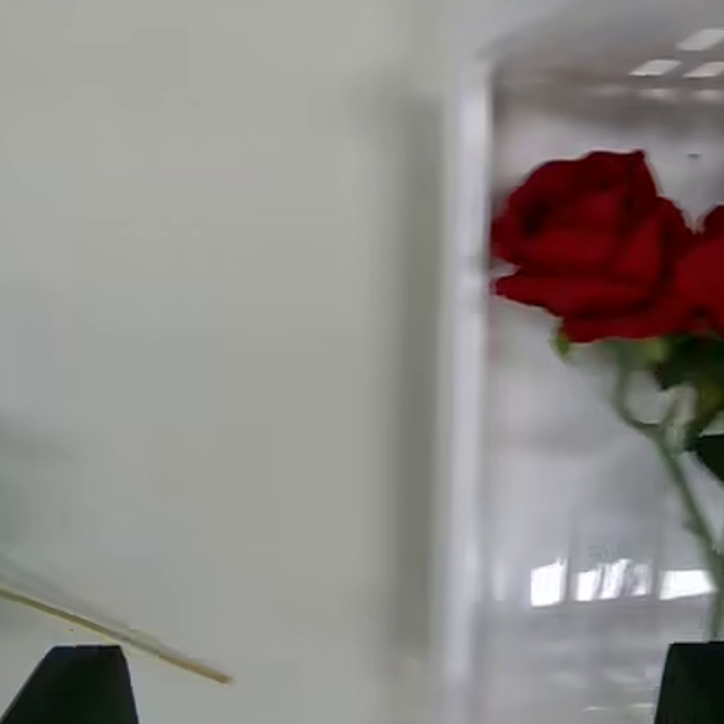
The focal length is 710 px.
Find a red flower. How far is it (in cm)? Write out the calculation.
Pixel: (601, 245)
Edge pixels: (492, 246), (685, 246)
Apparent size = 685 - 492 = 193 px
True size ≈ 7.5 cm
Distance from the camera = focal length * true size / apparent size = 710 * 7.5 / 193 = 27.6 cm
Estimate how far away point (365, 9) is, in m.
0.315
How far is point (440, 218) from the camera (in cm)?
33.3
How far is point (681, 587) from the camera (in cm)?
37.0
